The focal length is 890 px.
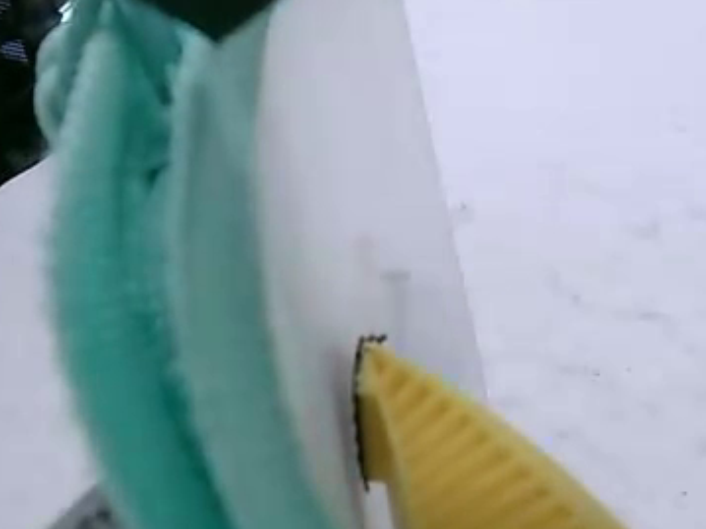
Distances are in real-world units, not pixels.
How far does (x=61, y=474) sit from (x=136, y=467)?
0.260 m

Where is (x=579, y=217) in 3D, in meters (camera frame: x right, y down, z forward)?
(0.097, -0.020, 0.377)

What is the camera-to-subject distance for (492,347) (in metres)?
0.337

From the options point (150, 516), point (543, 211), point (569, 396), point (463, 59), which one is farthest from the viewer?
point (463, 59)

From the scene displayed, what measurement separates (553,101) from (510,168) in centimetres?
5.7

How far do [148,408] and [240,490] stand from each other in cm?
1.5

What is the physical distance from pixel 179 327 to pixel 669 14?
439 mm

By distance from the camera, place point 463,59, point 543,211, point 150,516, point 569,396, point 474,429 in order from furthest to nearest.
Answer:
point 463,59 > point 543,211 > point 569,396 > point 474,429 > point 150,516

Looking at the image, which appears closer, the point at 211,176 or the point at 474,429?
the point at 211,176

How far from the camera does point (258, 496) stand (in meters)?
0.115

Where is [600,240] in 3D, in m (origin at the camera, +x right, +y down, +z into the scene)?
(0.102, -0.010, 0.363)

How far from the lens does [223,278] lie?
4.54 inches

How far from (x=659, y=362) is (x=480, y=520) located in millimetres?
204

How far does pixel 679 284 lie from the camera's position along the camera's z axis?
0.333m

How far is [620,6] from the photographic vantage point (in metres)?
0.499

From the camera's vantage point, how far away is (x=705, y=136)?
1.289 feet

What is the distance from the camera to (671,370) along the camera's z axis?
0.306m

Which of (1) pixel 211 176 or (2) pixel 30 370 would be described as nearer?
(1) pixel 211 176

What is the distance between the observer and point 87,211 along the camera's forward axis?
0.114 meters

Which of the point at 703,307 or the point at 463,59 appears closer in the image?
the point at 703,307

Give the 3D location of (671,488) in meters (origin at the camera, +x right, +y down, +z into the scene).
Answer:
(0.097, 0.068, 0.275)

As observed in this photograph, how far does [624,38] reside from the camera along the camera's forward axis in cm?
47.3
